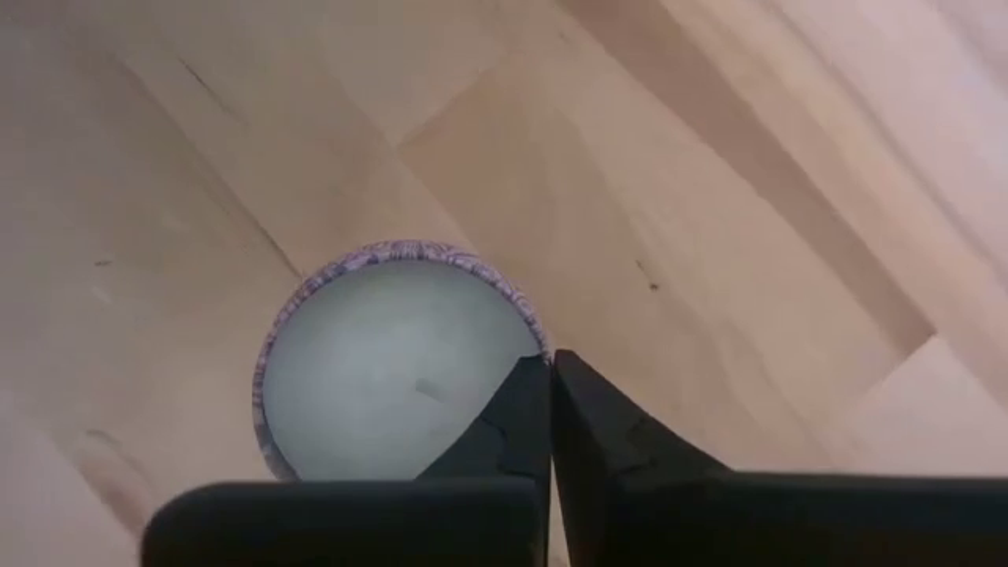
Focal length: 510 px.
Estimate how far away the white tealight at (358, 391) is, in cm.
11.4
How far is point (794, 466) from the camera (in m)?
0.156
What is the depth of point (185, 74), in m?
0.157
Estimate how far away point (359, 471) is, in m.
0.115
